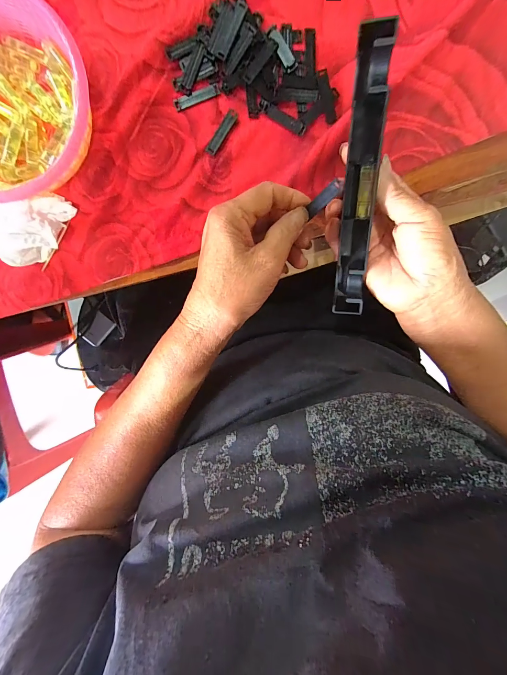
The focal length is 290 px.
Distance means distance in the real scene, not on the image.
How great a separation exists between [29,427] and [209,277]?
823mm

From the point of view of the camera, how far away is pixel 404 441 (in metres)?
0.191

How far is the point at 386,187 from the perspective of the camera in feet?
0.746

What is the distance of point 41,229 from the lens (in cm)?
26.5

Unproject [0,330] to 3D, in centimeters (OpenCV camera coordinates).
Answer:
(-53.4, -1.4, 61.4)

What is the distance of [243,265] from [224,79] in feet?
0.703

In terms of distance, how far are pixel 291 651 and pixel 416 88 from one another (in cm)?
43.2

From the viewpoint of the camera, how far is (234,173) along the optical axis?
29.6 centimetres

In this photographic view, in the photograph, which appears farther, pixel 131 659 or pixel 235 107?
pixel 235 107

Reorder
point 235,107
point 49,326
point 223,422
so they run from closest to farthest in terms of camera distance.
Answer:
point 223,422 < point 235,107 < point 49,326

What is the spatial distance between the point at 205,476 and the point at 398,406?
146mm

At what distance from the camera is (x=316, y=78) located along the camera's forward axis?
0.281 m

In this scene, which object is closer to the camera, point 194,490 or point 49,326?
point 194,490

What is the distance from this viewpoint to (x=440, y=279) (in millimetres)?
226

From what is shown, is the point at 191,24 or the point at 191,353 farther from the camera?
the point at 191,24

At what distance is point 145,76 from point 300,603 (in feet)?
1.376

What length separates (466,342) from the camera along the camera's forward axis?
243 millimetres

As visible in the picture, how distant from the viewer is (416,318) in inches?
9.87

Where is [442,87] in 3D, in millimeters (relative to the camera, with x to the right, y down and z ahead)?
(185, -245, 285)

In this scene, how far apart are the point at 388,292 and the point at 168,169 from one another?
0.246 meters

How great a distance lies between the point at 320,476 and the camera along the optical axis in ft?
0.584

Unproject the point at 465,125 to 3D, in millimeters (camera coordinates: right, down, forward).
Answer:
(212, -212, 291)

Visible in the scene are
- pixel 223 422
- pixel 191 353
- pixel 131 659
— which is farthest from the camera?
pixel 223 422
